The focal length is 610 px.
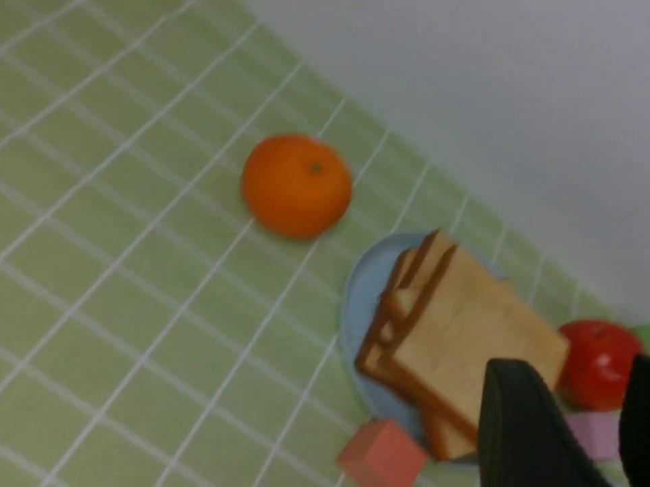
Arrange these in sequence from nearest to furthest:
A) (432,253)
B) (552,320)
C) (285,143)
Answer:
(285,143) → (432,253) → (552,320)

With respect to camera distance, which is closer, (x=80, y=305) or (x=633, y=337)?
(x=80, y=305)

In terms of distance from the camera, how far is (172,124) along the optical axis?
43.8 cm

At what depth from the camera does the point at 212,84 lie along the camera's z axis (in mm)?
472

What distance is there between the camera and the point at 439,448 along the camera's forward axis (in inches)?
14.99

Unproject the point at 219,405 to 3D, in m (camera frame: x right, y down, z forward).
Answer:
(-0.062, 0.096, 0.365)

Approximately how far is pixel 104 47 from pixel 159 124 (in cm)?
6.8

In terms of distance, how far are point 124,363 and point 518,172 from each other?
1.207 ft

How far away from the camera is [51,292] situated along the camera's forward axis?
0.346m

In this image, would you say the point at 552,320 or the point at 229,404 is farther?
the point at 552,320

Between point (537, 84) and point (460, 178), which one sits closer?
point (537, 84)

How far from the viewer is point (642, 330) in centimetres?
55.9

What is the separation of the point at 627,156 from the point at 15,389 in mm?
456

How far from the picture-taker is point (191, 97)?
45.8cm

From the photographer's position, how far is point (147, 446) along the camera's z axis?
33.5cm

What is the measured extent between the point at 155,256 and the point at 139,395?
0.087 metres

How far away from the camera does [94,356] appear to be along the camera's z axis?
1.121ft

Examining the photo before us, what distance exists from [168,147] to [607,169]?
34.9 centimetres

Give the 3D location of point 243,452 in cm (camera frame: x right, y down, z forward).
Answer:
(-4.8, 12.3, 36.0)

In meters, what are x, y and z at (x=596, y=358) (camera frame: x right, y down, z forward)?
(0.207, 0.088, 0.462)

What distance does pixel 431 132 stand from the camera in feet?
1.787

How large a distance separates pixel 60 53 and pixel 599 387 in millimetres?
458

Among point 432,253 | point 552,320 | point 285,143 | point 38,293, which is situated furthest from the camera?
point 552,320
